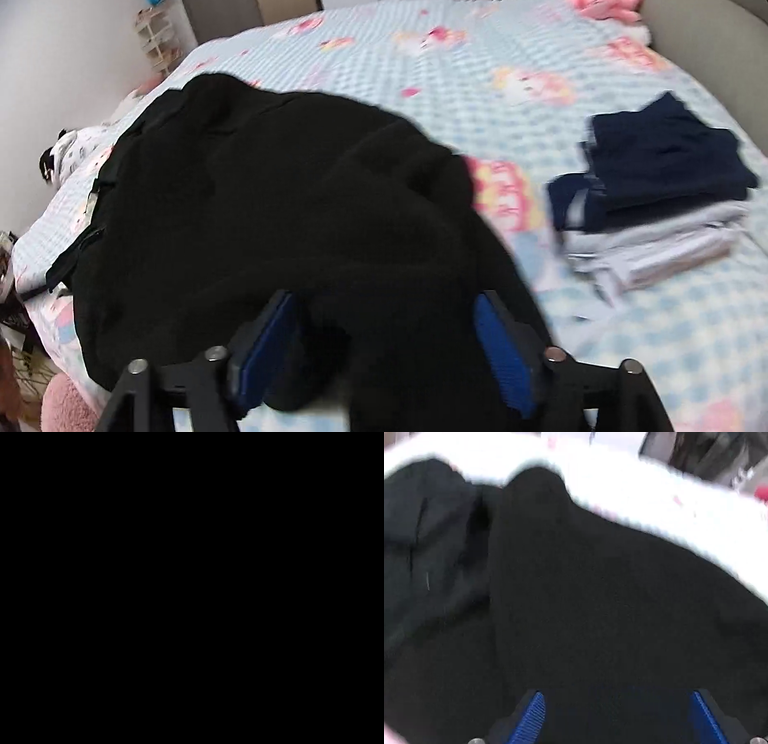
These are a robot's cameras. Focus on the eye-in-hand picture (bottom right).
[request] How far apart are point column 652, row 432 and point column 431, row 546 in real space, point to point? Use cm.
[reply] 196.7
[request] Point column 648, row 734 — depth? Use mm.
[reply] 173
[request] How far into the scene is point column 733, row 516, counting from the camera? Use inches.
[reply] 32.9
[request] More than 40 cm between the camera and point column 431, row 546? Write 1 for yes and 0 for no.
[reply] 0
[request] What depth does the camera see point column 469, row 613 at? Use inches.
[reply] 10.0
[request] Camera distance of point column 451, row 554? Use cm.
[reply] 28.4
